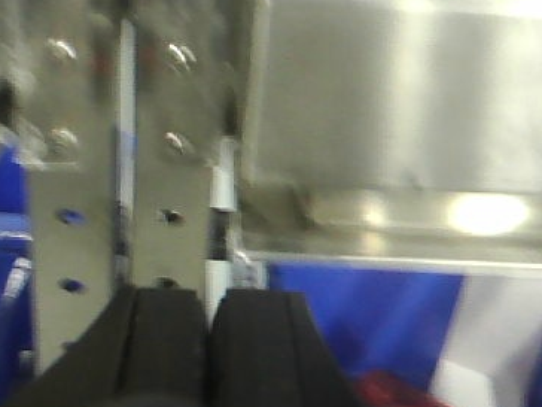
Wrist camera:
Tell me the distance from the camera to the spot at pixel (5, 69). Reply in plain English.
The z-distance from the camera to the spot at pixel (5, 69) is 34.4 centimetres.

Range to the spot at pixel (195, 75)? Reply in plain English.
From the look of it, the spot at pixel (195, 75) is 36.8 centimetres from the camera.

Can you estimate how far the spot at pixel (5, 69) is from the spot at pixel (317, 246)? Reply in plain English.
The segment joining the spot at pixel (317, 246) and the spot at pixel (5, 69) has a length of 18.6 centimetres.

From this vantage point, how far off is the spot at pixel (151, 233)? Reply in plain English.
The distance between the camera and the spot at pixel (151, 233) comes out to 41.3 centimetres.

